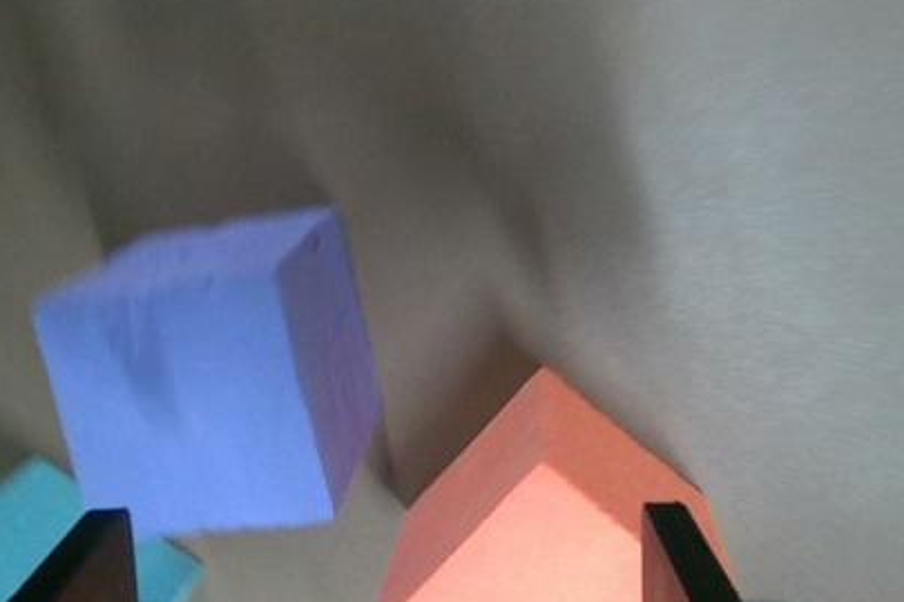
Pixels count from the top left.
If the purple block located at 208,375 is tapped gently on its left side as the camera sees it, so it shifts a bit, are the orange block located at 536,583 and the purple block located at 208,375 further apart or closer together afterwards?
=> closer together
Counting pixel rows from the top of the image, which of the purple block located at 208,375 or the orange block located at 536,583 has the lower row index?
=> the purple block
Rotate this picture by 180°. Which side is the purple block located at 208,375 on relative to the orange block located at 536,583, left or right?
=> right
